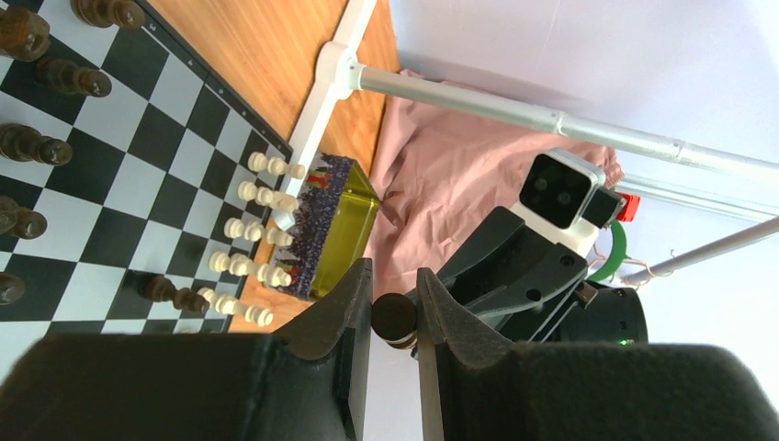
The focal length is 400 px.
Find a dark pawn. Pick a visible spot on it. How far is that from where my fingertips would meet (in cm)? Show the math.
Where the fingertips would meet: at (394, 273), depth ≈ 14.9 cm
Dark pawn: at (161, 291), depth ≈ 25.4 cm
Forward = object depth - fingertip depth = 25.4 - 14.9 = 10.5 cm
Right of the fingertips ≈ -15.1 cm
Down from the fingertips ≈ 2.5 cm
Straight-line distance = √(forward² + right² + down²) = √(10.5² + (-15.1)² + 2.5²) = 18.6 cm
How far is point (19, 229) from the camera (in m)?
0.154
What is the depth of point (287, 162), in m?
0.387
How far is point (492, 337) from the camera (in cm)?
8.0
